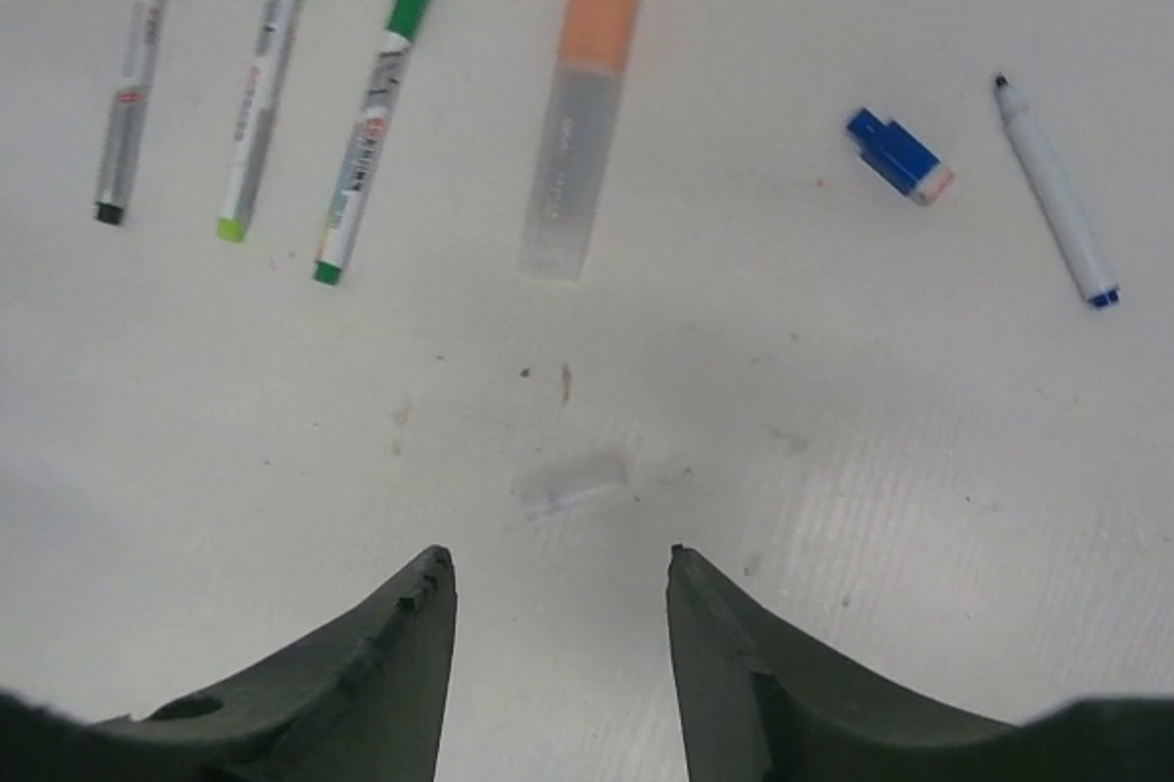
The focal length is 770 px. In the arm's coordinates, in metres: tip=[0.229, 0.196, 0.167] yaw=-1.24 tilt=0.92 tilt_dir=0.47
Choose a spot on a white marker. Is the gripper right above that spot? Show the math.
White marker: at (1087, 262)
Spot straight below the gripper: (633, 527)
Gap right in the image ≈ 0.156 m
Gap up in the image ≈ 0.091 m
Image right, in the arm's axes = (cos(yaw), sin(yaw)) = (cos(-1.24), sin(-1.24)) = (0.325, -0.946)
Image up, in the arm's axes = (-sin(yaw), cos(yaw)) = (0.946, 0.325)
Move = gap right × image right + gap up × image up = 0.156 × (0.325, -0.946) + 0.091 × (0.946, 0.325) = (0.137, -0.118) m
New position = tip + move = (0.229, 0.196) + (0.137, -0.118) = (0.366, 0.078) m
Length of the move = √(0.137² + (-0.118)²) = 0.181 m
Lined up (within 0.02 m)? 0.181 ≥ 0.02, so no
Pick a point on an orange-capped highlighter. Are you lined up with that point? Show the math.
Orange-capped highlighter: at (598, 24)
Spot straight below the gripper: (633, 527)
Gap right in the image ≈ -0.009 m
Gap up in the image ≈ 0.181 m
Image right, in the arm's axes = (cos(yaw), sin(yaw)) = (cos(-1.24), sin(-1.24)) = (0.325, -0.946)
Image up, in the arm's axes = (-sin(yaw), cos(yaw)) = (0.946, 0.325)
Move = gap right × image right + gap up × image up = -0.009 × (0.325, -0.946) + 0.181 × (0.946, 0.325) = (0.168, 0.067) m
New position = tip + move = (0.229, 0.196) + (0.168, 0.067) = (0.397, 0.263) m
Length of the move = √(0.168² + 0.067²) = 0.181 m
Lined up (within 0.02 m)? 0.181 ≥ 0.02, so no
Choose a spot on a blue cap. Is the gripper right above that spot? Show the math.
Blue cap: at (893, 153)
Spot straight below the gripper: (633, 527)
Gap right in the image ≈ 0.092 m
Gap up in the image ≈ 0.130 m
Image right, in the arm's axes = (cos(yaw), sin(yaw)) = (cos(-1.24), sin(-1.24)) = (0.325, -0.946)
Image up, in the arm's axes = (-sin(yaw), cos(yaw)) = (0.946, 0.325)
Move = gap right × image right + gap up × image up = 0.092 × (0.325, -0.946) + 0.130 × (0.946, 0.325) = (0.153, -0.045) m
New position = tip + move = (0.229, 0.196) + (0.153, -0.045) = (0.382, 0.151) m
Length of the move = √(0.153² + (-0.045)²) = 0.159 m
Lined up (within 0.02 m)? 0.159 ≥ 0.02, so no
